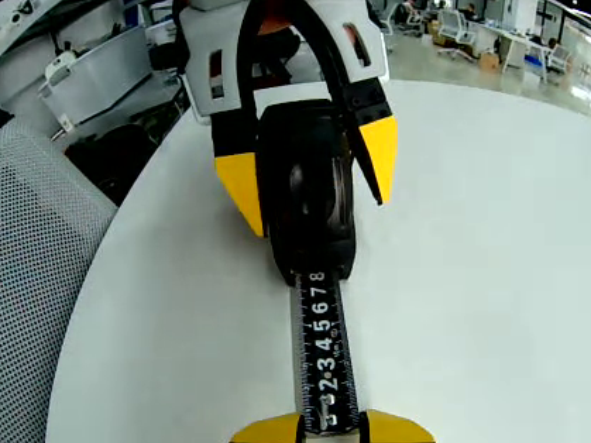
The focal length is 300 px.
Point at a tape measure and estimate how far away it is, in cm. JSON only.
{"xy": [325, 359], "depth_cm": 13.0}
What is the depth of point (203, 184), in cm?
23.7
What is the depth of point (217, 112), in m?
0.125
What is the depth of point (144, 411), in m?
0.124
